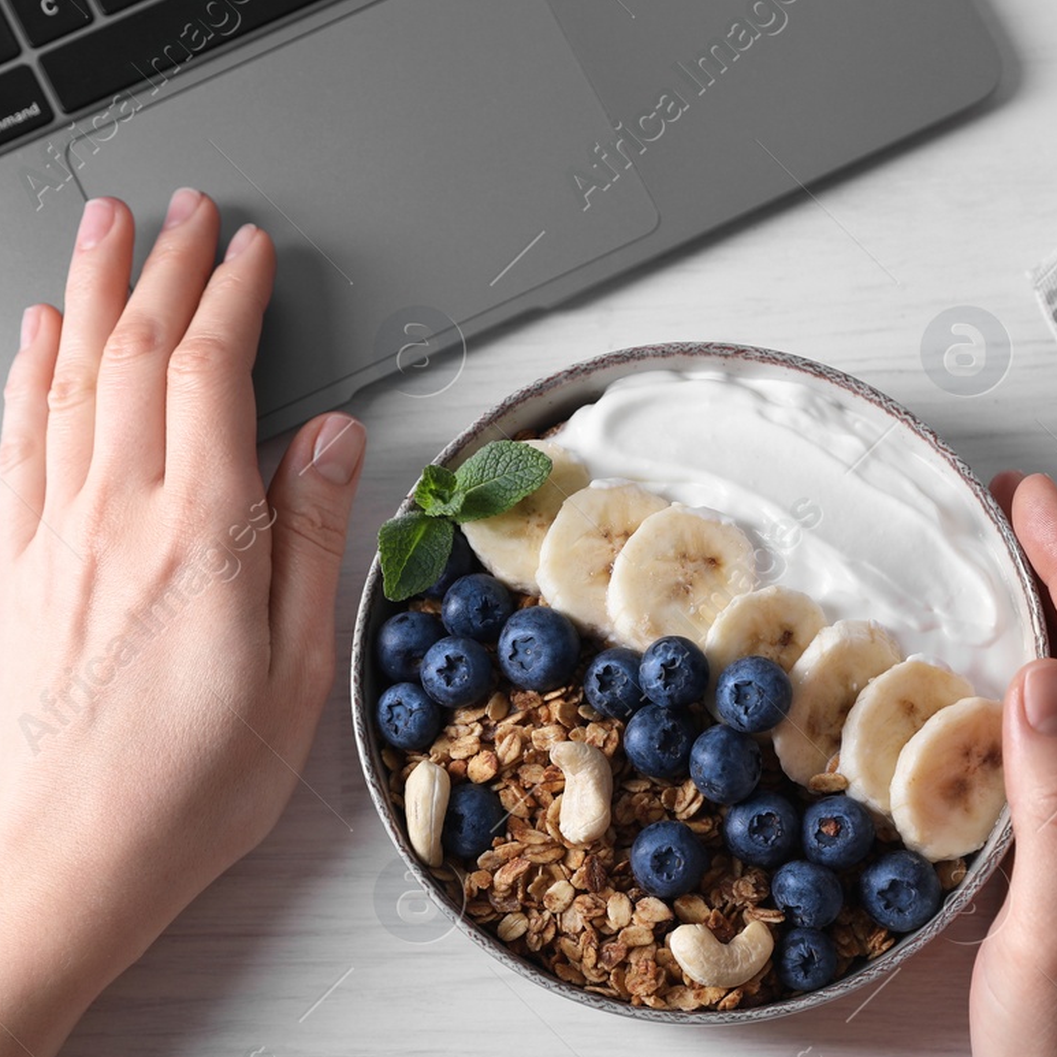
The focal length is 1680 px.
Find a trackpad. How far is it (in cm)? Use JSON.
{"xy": [390, 170], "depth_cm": 40.9}
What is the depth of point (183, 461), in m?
0.398
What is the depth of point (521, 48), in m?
0.413
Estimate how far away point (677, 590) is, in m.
0.369
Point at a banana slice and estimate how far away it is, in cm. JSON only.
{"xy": [951, 781], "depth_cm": 35.7}
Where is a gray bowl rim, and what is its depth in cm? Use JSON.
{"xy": [492, 428], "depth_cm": 38.0}
